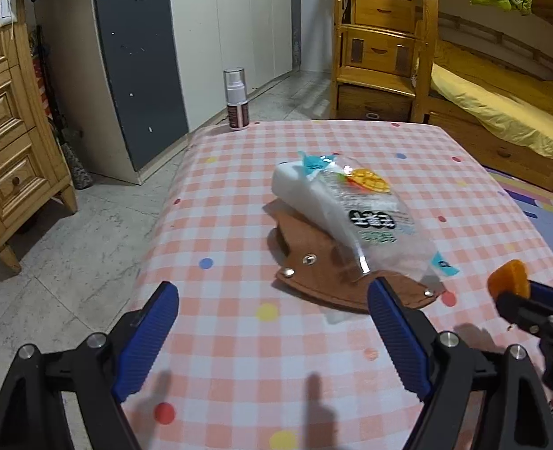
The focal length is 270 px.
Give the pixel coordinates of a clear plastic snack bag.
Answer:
(356, 208)

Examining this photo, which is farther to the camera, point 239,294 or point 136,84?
point 136,84

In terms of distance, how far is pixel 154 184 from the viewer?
1049 mm

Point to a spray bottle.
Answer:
(237, 100)

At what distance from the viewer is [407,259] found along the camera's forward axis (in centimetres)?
17.3

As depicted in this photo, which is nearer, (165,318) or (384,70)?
(165,318)

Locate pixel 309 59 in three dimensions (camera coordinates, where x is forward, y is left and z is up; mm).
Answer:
(2381, -339, 1654)

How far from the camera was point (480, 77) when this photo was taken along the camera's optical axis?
56.93 inches

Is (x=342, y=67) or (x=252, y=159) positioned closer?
(x=252, y=159)

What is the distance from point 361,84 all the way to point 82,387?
1.434 meters

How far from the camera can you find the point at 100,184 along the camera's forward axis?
107.7 cm

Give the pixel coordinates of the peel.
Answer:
(510, 277)

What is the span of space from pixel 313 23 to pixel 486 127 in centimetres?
198.2

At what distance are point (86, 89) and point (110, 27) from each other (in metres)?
0.271

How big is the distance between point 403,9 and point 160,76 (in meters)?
1.616

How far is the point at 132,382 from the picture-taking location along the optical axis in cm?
6.6

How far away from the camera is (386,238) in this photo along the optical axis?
6.98 inches

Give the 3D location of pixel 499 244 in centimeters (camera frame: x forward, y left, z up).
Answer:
(21.5, -23.2, -2.3)

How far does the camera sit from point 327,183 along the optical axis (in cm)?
21.3

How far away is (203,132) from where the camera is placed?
0.417 meters
